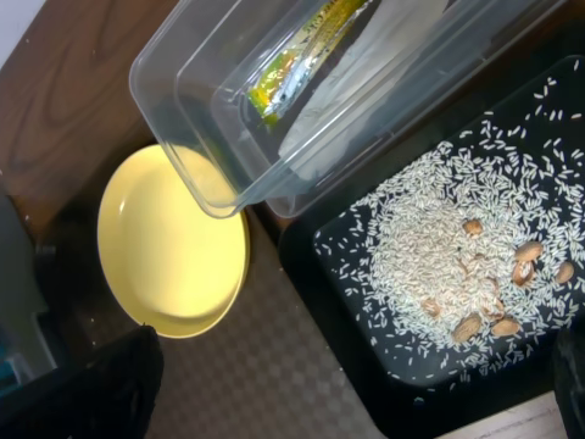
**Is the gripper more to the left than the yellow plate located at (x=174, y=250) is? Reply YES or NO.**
NO

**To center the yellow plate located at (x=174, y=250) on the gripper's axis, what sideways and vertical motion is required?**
179 mm to the left, 123 mm down

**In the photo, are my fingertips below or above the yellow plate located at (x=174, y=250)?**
below

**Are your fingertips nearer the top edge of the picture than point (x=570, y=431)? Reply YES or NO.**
YES

